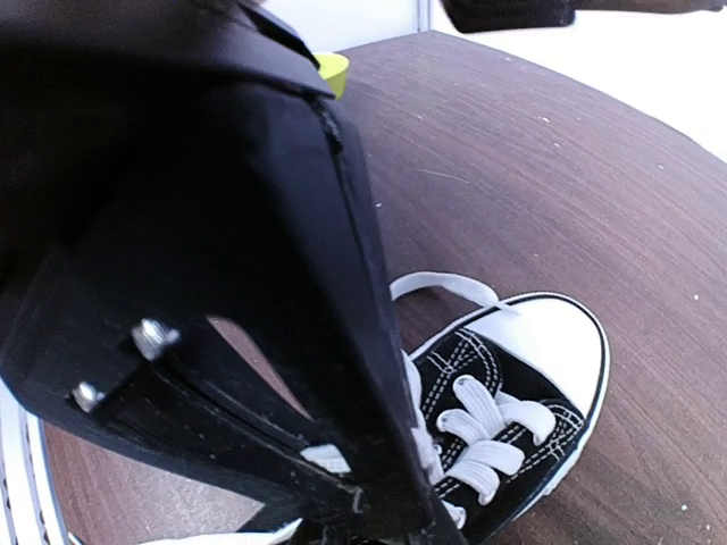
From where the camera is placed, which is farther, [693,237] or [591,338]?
[693,237]

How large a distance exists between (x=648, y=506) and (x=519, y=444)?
0.341 ft

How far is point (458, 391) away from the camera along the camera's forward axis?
0.144 metres

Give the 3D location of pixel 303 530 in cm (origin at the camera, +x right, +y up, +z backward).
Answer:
(-1.2, -5.0, -6.1)

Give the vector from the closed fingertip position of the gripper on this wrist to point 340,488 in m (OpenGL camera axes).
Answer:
(-0.007, 0.015, 0.031)

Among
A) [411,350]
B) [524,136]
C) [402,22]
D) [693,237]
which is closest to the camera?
[411,350]

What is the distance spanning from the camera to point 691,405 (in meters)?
0.162

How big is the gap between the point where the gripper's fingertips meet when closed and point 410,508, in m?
0.034

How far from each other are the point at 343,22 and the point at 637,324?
628 millimetres

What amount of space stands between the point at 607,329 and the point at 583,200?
0.399 ft

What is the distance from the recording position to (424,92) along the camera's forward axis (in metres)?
0.403

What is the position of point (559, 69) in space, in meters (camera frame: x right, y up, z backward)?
(0.297, 0.312, -0.495)

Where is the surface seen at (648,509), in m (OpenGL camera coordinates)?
(0.141, -0.121, -0.132)

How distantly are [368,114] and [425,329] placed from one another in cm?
25.3

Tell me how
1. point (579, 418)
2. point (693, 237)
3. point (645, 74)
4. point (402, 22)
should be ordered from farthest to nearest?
point (402, 22) → point (645, 74) → point (693, 237) → point (579, 418)

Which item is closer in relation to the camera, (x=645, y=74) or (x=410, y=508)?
(x=410, y=508)

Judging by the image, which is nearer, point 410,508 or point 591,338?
point 410,508

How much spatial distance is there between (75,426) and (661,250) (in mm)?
336

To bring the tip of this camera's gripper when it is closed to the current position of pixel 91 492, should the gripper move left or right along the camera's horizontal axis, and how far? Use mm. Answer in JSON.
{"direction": "left", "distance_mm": 157}

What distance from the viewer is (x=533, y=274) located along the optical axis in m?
0.232

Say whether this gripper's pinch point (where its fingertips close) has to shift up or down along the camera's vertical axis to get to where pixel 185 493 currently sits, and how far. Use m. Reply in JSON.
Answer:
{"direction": "down", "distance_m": 0.057}

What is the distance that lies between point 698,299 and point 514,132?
0.228 m

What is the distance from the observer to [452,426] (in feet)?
0.427

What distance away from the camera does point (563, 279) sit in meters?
0.227

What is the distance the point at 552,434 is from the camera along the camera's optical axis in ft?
0.429

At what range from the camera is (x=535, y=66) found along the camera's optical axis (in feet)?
1.529

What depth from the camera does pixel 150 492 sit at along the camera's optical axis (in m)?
0.155
